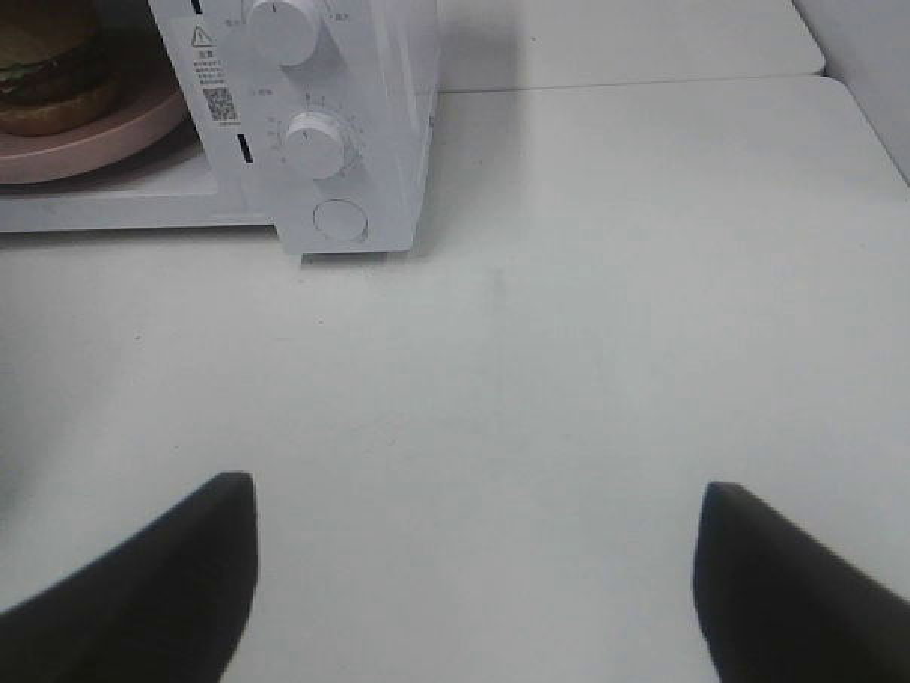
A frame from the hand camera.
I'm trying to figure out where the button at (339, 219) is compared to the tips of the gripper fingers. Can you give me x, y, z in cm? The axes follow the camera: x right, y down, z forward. [-9.5, -10.7, 37.8]
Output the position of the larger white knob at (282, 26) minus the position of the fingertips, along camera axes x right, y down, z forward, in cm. [-10.3, -18.9, 27.0]
